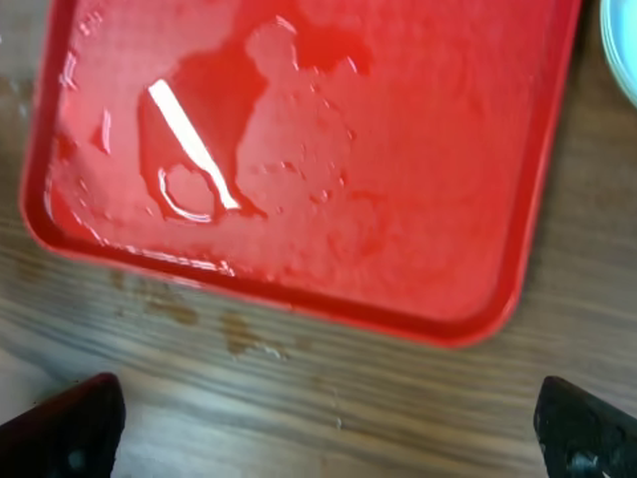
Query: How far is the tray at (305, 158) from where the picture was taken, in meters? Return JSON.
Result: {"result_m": 0.33}
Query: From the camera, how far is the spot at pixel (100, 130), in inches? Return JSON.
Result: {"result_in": 15}
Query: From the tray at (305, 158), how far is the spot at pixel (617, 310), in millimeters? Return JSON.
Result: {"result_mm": 239}
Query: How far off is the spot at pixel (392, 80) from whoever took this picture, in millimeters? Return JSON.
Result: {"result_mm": 312}
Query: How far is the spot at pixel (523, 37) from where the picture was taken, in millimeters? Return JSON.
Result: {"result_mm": 290}
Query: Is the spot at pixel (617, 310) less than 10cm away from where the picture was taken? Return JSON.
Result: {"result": false}
